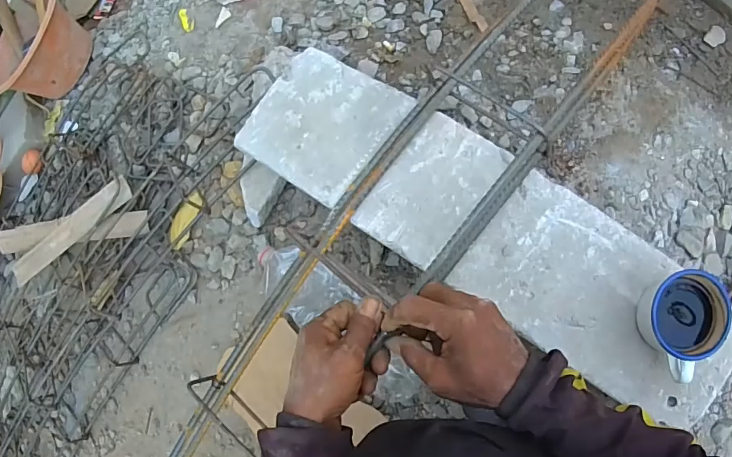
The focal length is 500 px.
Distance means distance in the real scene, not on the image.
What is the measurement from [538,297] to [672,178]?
33.9 centimetres

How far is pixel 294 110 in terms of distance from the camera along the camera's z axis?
55.5cm

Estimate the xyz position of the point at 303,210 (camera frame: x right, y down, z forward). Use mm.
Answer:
(-97, -30, 767)

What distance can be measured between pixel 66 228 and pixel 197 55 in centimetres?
38.8

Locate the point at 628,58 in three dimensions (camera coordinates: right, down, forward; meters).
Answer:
(0.371, -0.265, 0.626)

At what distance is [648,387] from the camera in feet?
1.306

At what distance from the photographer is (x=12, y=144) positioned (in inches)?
34.22

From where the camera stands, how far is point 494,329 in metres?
0.353

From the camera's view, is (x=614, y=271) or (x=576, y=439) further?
(x=614, y=271)

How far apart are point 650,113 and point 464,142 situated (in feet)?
1.105

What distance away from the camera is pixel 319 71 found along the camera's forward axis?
557 millimetres

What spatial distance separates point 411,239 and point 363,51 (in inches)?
16.57

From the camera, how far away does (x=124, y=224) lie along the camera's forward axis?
78.8cm

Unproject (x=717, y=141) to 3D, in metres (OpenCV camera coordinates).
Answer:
(0.497, -0.146, 0.580)

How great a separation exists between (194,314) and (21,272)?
0.375 metres

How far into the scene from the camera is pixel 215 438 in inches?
28.68

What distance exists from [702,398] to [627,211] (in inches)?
12.00

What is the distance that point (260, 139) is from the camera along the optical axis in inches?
22.05

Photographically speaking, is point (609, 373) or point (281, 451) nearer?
point (281, 451)

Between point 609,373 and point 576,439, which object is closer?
point 576,439

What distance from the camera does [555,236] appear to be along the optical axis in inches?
17.72
